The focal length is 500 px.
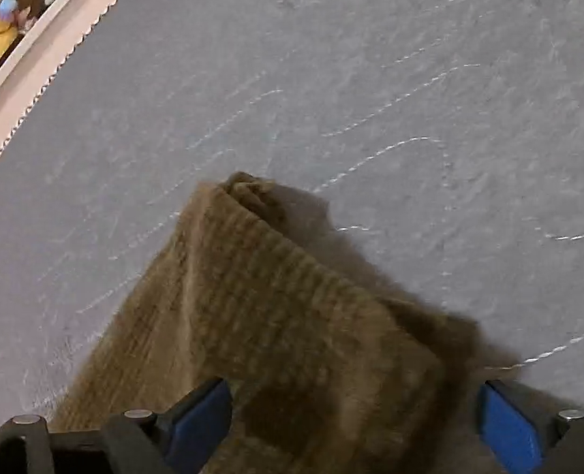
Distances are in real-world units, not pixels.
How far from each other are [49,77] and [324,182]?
1.228 metres

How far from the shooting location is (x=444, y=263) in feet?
0.656

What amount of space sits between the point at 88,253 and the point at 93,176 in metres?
0.134

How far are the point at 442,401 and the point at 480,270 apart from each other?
2.09 inches

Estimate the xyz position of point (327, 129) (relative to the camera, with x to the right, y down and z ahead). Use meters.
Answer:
(0.020, -0.064, 0.297)

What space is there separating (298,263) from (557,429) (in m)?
0.101

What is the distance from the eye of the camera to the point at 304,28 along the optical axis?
1.291 feet

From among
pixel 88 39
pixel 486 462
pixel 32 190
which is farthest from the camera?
pixel 88 39

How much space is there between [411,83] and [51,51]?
124.3cm

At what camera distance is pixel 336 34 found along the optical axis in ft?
1.165

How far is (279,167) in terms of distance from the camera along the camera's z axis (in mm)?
309

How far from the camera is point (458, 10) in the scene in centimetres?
28.1

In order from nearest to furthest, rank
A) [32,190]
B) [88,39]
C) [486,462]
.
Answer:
[486,462] → [32,190] → [88,39]

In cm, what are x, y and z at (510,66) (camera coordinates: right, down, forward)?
(10.8, -8.8, 23.1)

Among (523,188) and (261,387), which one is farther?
(523,188)

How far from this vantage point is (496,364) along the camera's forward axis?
0.539ft

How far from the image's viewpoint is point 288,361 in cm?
16.0

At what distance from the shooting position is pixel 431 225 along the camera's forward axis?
0.700 ft

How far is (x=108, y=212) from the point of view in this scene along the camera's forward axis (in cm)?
45.2

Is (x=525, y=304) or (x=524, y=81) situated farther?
(x=524, y=81)

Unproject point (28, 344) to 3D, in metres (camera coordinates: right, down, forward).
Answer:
(-0.259, 0.099, 0.442)

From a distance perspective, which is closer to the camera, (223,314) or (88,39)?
(223,314)

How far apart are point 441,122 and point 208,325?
0.152 m
